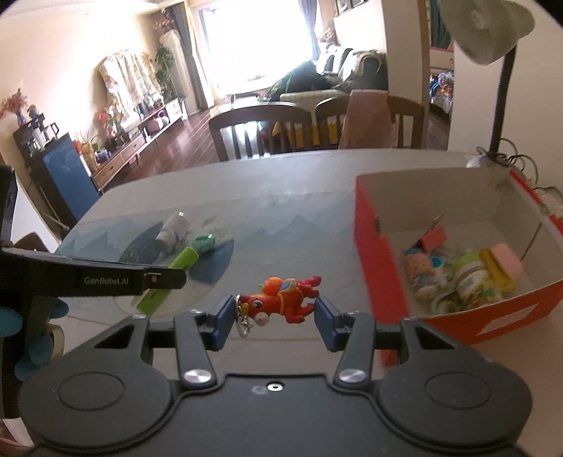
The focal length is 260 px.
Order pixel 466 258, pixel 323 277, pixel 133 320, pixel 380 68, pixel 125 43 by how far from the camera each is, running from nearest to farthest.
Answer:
1. pixel 133 320
2. pixel 466 258
3. pixel 323 277
4. pixel 380 68
5. pixel 125 43

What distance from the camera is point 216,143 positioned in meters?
1.057

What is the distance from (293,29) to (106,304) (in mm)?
4705

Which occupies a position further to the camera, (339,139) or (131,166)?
(131,166)

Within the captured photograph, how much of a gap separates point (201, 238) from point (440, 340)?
386mm

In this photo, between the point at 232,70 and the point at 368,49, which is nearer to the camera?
the point at 368,49

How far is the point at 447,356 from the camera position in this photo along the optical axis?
0.057 meters

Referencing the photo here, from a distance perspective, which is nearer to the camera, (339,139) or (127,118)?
(339,139)

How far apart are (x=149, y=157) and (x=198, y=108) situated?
1831 mm

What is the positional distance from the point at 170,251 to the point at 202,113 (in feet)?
15.021

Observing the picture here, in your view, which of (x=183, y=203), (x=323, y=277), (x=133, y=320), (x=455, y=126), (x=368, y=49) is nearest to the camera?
(x=133, y=320)

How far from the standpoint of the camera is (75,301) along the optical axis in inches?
14.96

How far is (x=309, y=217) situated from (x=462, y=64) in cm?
93.8

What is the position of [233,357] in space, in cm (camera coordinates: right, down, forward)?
(-5.0, 13.4, 27.8)

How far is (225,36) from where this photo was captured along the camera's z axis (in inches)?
135.37

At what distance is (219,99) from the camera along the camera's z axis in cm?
432.4

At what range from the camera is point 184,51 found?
11.342ft

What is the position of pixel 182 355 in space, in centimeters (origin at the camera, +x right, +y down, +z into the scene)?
(-2.6, 3.2, 6.5)

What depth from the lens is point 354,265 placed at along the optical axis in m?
0.345

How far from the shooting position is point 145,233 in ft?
1.602

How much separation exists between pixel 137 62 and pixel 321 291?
4190 millimetres

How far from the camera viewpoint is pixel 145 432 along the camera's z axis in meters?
0.036

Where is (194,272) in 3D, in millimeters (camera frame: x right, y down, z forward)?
(-126, 49, 387)
